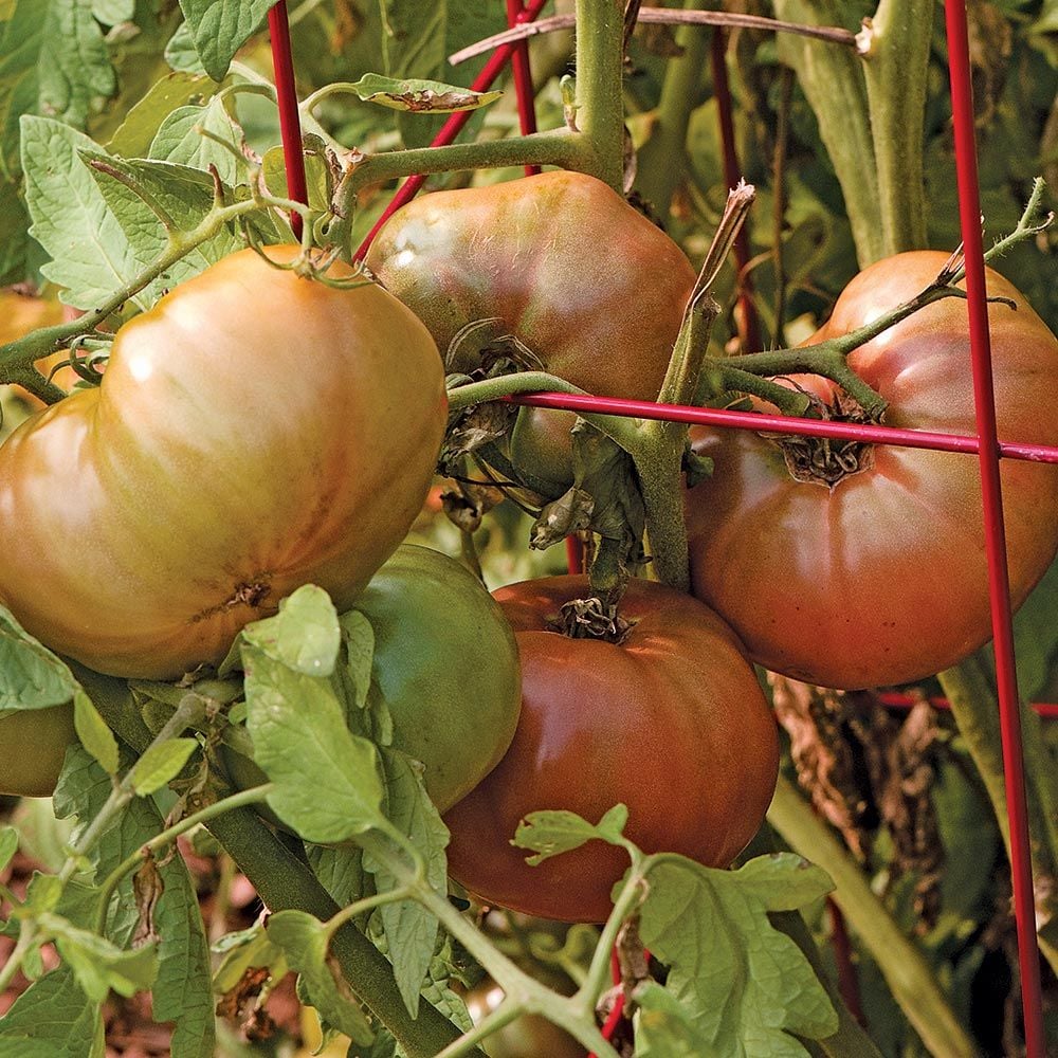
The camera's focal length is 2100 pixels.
Planning a pinch grasp: is the green tomato seen at (435, 671) narrower than the 12 centimetres finger gap? True or false?
True
Could you tell me whether the tomato calyx seen at (827, 449) would fit into a gap 5 centimetres wide? True or false?
True
For a two-finger grasp, how wide is the vertical red rod seen at (733, 179)?
About 0.6 centimetres
Please tell me whether the tomato leaf seen at (432, 845) or the vertical red rod seen at (733, 179) is farther from the camera.
The vertical red rod
Depth reading at the reddish brown tomato seen at (619, 748)?
About 59.1 centimetres
In this image, is the reddish brown tomato seen at (619, 748) narrower than 20 centimetres? True or false?
True
